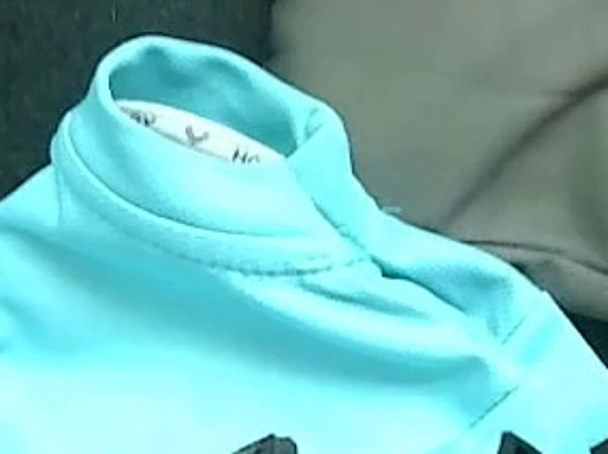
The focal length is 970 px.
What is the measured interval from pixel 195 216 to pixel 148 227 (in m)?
0.010

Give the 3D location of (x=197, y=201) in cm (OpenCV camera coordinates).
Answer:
(-2.2, -0.5, 20.0)

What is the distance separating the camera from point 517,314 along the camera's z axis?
21.6 centimetres

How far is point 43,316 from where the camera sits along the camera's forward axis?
0.740 feet

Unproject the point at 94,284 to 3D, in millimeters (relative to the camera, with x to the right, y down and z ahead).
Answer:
(-47, 13, 220)

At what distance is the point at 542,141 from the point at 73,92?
0.125 metres

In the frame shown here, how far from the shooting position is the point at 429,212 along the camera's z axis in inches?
9.04

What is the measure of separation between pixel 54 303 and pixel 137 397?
29mm

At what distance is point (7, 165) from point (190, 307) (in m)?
0.083

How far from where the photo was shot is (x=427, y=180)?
0.751ft

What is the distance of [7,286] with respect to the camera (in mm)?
226

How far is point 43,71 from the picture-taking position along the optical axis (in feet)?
0.880

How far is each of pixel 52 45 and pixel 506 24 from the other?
121mm

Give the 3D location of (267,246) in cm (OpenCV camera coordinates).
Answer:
(-0.8, 0.4, 20.4)

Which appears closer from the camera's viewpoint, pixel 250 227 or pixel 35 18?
pixel 250 227

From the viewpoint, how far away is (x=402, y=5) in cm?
23.1

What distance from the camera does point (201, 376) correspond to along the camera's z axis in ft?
0.720

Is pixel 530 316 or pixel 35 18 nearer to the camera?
pixel 530 316

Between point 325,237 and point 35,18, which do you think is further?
point 35,18

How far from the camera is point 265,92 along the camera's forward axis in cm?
21.8
